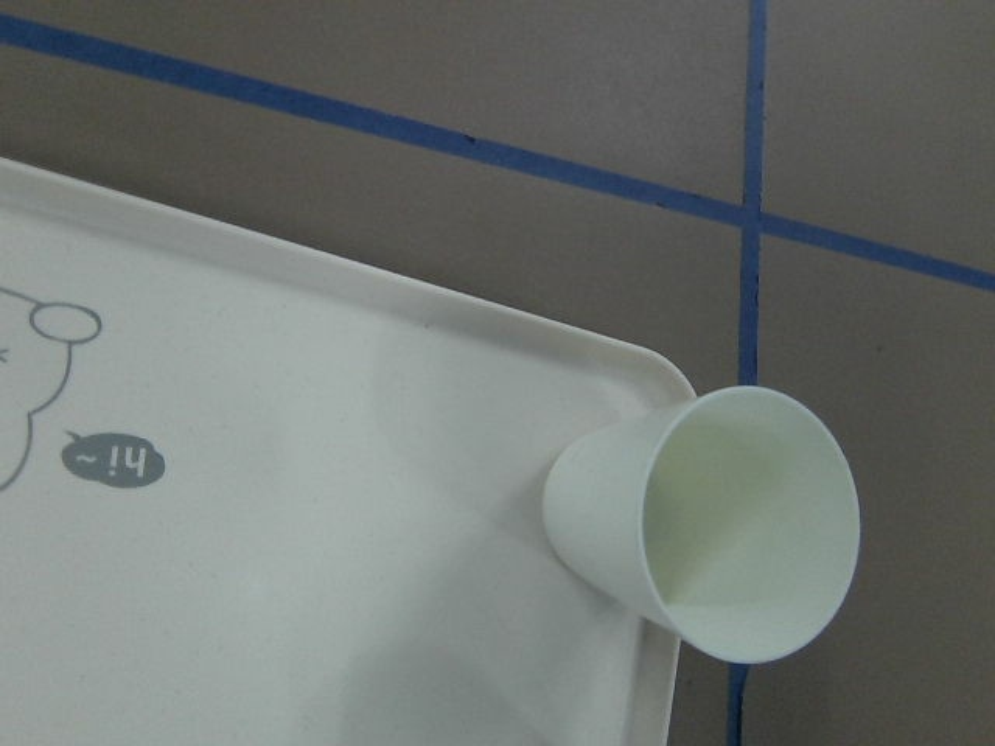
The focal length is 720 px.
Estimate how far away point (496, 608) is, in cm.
25.8
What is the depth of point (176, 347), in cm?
23.1
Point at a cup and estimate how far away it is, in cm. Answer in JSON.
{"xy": [751, 524], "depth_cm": 24.6}
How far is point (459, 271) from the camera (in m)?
0.273
